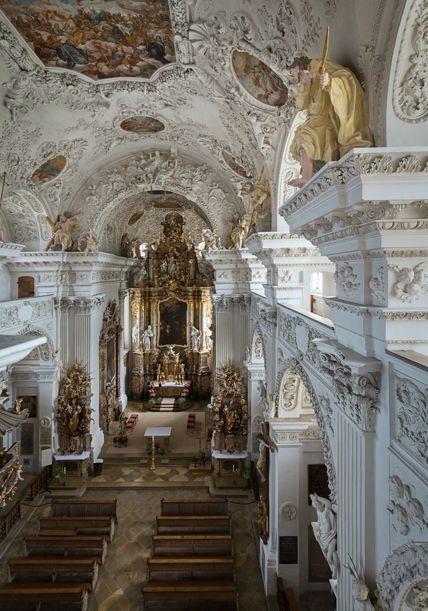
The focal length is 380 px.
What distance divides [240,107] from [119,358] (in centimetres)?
1508

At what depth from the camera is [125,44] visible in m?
8.31

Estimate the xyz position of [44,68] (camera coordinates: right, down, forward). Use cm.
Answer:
(-392, -547, 883)

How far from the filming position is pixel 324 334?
195 inches

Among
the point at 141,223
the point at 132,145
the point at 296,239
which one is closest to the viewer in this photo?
the point at 296,239

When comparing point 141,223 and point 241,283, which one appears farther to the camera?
point 141,223

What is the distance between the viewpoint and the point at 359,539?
378cm

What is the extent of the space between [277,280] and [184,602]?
723cm

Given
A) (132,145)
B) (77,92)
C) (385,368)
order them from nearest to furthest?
1. (385,368)
2. (77,92)
3. (132,145)

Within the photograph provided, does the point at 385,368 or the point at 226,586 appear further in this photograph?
the point at 226,586

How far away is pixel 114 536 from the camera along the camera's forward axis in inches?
444

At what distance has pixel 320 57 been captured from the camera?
4953 mm

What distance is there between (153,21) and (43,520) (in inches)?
505

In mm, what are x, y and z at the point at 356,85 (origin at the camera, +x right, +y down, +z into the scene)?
(1380, -2134, 3713)

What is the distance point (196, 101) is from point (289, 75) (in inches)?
188

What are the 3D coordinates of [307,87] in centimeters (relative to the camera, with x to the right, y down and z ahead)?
(100, -232, 408)

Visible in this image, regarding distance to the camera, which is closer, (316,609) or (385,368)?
(385,368)

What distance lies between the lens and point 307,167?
4.75 m

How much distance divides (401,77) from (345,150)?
0.71 meters

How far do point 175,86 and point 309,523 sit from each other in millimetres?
10832

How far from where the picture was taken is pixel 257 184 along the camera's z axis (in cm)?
988

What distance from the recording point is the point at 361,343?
3.73 m

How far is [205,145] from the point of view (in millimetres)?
12578
